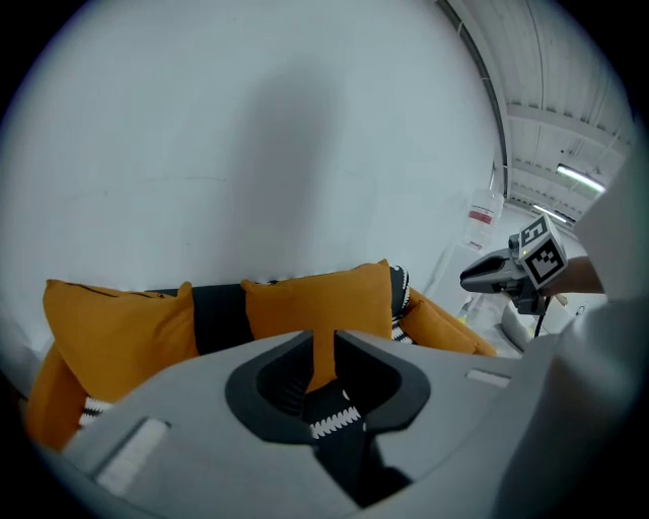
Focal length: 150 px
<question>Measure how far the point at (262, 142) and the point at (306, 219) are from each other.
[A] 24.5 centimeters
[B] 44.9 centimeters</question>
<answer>A</answer>
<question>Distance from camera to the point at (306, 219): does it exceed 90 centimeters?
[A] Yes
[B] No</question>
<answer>B</answer>
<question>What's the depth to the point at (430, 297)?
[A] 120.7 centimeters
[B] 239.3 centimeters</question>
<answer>A</answer>
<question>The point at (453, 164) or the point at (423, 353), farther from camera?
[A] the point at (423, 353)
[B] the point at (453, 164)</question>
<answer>B</answer>
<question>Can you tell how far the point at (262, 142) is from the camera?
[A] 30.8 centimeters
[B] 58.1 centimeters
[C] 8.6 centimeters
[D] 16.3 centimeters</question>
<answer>A</answer>
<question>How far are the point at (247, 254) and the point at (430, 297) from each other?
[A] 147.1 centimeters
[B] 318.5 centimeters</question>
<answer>A</answer>
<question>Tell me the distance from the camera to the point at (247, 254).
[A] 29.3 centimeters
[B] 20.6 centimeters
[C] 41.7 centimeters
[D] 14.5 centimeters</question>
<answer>C</answer>
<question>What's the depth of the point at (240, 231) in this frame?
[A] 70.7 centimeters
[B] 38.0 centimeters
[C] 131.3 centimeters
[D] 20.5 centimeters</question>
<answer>B</answer>
